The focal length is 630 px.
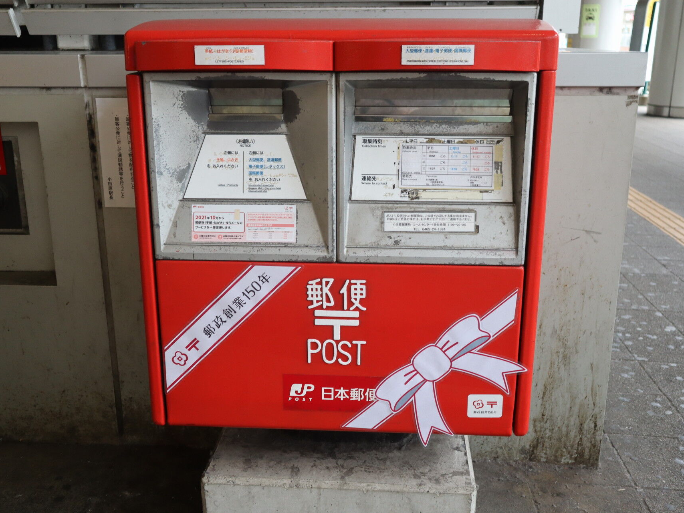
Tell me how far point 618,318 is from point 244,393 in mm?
3027

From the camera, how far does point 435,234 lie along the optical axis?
162cm

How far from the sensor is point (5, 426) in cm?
265

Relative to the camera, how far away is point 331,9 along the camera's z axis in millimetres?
2129

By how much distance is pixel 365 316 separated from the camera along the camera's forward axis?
167 centimetres

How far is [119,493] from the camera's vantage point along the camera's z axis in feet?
7.84

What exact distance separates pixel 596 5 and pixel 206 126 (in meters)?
11.6

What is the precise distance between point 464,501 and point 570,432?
969 millimetres

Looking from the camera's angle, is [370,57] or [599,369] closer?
[370,57]

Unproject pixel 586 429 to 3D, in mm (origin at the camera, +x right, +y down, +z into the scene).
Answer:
(966, 682, 2501)

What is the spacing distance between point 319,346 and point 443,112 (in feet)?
2.30

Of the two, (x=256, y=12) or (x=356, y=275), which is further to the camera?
(x=256, y=12)

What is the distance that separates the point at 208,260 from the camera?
1.65 m

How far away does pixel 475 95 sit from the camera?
160 cm

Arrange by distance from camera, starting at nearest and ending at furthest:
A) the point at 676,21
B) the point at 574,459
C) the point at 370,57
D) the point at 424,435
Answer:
the point at 370,57 → the point at 424,435 → the point at 574,459 → the point at 676,21

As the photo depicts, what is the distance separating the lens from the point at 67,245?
2.42 metres

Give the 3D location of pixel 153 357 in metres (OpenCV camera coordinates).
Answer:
(-0.52, 0.28, 1.73)

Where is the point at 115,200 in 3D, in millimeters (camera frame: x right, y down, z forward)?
(-848, -209, 2343)

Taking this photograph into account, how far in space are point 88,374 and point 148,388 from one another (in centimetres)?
26

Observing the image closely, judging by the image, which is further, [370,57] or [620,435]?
[620,435]

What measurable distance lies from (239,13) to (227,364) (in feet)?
3.98

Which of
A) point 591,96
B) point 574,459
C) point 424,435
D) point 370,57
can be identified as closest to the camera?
point 370,57

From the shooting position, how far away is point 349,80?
5.01 ft
